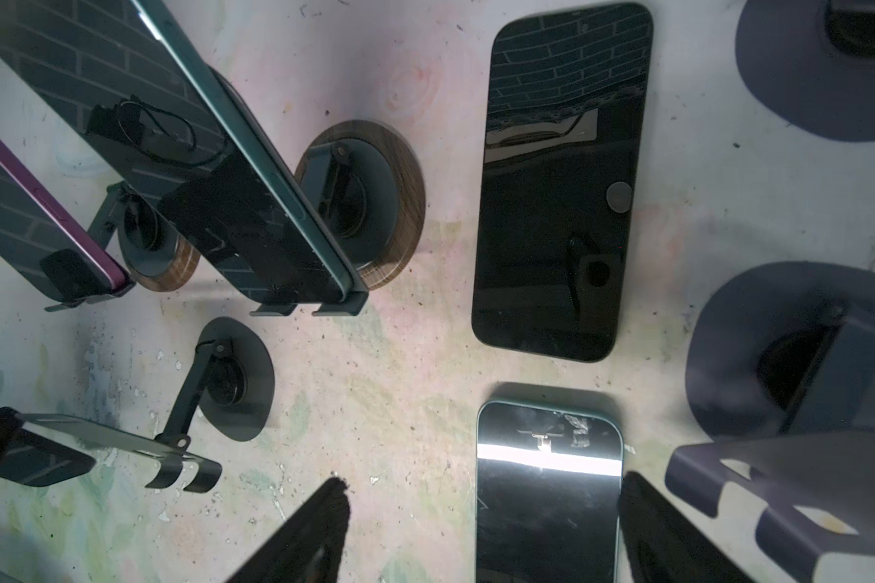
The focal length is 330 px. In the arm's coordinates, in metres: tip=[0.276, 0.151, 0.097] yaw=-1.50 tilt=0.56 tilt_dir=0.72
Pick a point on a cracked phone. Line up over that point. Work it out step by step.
Cracked phone: at (550, 453)
Spot straight below the gripper: (528, 405)
Error right in the image: about 0.011 m
Error up in the image: about -0.021 m
Image right, in the arm's axes = (cos(yaw), sin(yaw)) = (cos(-1.50), sin(-1.50)) = (0.071, -0.997)
Image up, in the arm's axes = (-sin(yaw), cos(yaw)) = (0.997, 0.071)
Move = error right * image right + error up * image up = 0.011 * (0.071, -0.997) + (-0.021) * (0.997, 0.071) = (-0.020, -0.012) m
New position = tip + move = (0.276, 0.151) + (-0.020, -0.012) = (0.256, 0.139) m
Length of the move = sqrt((-0.020)^2 + (-0.012)^2) = 0.023 m
Already lined up (within 0.02 m)? 0.023 >= 0.02, so no
